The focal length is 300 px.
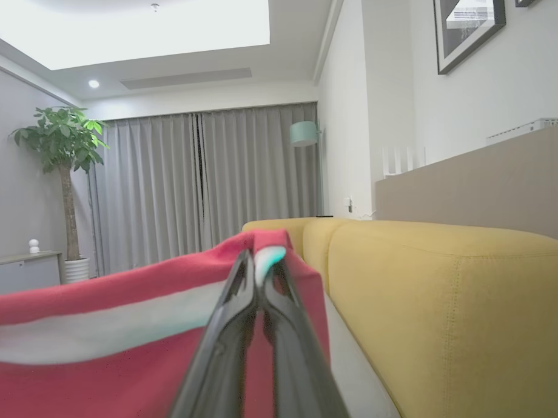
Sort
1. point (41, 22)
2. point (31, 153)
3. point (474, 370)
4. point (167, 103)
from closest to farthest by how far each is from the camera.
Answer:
point (474, 370), point (41, 22), point (31, 153), point (167, 103)

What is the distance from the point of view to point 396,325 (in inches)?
26.04

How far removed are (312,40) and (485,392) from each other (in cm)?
311.3

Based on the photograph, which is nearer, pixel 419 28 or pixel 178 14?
pixel 419 28

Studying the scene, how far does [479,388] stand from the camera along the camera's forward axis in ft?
1.59

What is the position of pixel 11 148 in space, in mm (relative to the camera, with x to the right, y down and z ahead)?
(-2437, -561, 2567)

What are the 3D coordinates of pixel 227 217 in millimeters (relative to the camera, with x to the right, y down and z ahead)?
(-640, 103, 3660)

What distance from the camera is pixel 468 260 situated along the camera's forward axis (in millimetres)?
526

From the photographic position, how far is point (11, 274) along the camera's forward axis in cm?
204.9

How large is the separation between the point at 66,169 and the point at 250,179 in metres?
1.99

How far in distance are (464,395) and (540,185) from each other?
1.604 feet

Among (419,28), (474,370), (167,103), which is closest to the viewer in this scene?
(474,370)

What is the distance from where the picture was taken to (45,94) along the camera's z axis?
10.088 feet

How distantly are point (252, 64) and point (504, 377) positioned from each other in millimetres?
3382

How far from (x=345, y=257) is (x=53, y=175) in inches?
129.63

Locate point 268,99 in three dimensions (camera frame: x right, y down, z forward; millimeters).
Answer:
(-130, -1277, 3626)

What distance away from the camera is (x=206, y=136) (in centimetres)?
369.4

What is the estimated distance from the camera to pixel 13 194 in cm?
251.1

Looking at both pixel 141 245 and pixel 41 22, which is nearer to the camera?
pixel 41 22

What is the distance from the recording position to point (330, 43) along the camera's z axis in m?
2.78

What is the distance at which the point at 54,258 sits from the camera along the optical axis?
8.236ft

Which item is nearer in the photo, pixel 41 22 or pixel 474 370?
pixel 474 370

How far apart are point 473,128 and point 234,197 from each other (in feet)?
8.93
